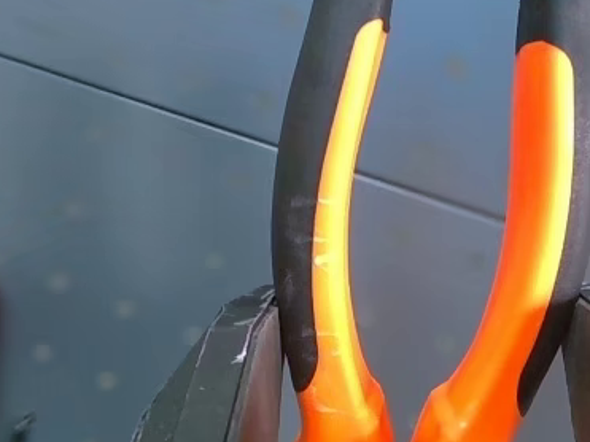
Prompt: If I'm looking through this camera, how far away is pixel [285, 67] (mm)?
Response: About 193 mm.

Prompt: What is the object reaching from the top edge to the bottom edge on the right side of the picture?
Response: It looks like a pair of pliers, with its two handles showing.

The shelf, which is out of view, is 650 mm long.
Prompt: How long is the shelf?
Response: The shelf is 650 mm long.

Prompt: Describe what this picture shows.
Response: A close-up of the orange and black handles of a hand tool, with dark gripper fingers at the lower edges and a blue-grey panelled surface with a dark seam behind.

